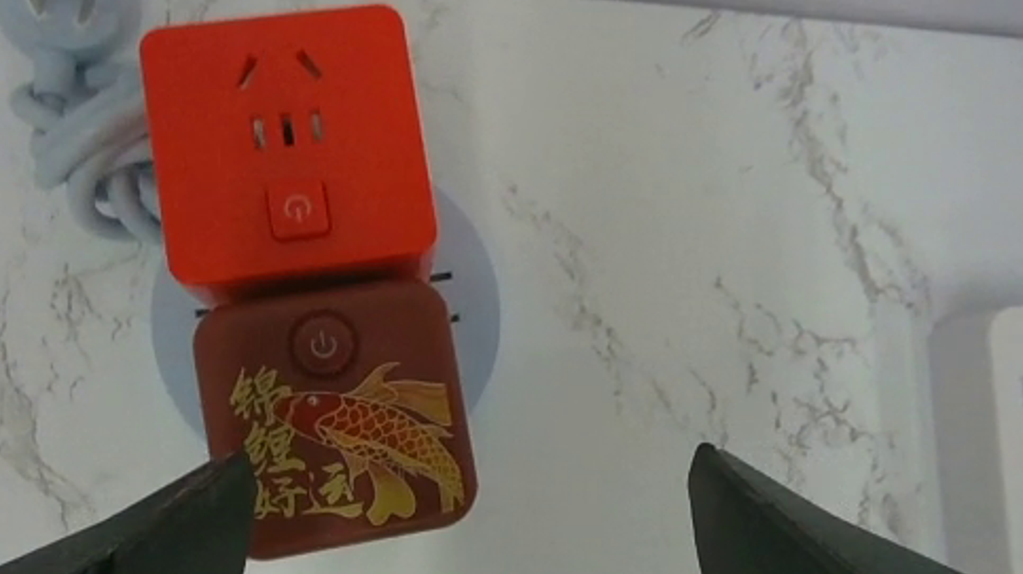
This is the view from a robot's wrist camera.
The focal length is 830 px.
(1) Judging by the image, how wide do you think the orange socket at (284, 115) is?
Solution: 58 mm
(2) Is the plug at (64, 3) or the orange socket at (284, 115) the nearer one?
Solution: the orange socket
